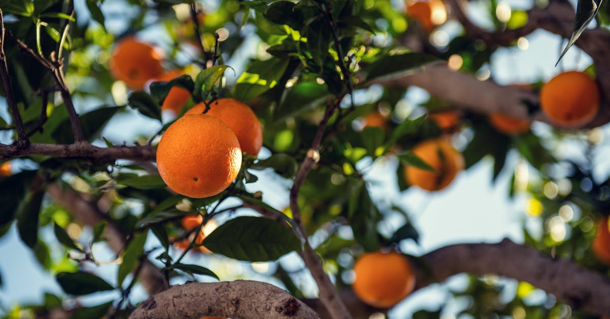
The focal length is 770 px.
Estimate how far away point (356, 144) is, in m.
0.902
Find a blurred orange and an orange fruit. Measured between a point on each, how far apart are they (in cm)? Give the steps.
Blurred orange: pixel (174, 92), depth ≈ 98.4 cm
Orange fruit: pixel (199, 155), depth ≈ 60.5 cm
Difference in the image plane ≈ 11.8 cm
Depth difference = 98.4 - 60.5 = 37.9 cm
Straight-line distance = √(difference in the image plane² + depth difference²) = √(11.8² + 37.9²) = 39.7 cm
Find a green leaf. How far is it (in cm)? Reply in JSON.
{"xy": [252, 239], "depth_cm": 71.0}
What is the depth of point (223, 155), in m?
0.608
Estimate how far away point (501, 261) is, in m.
1.026
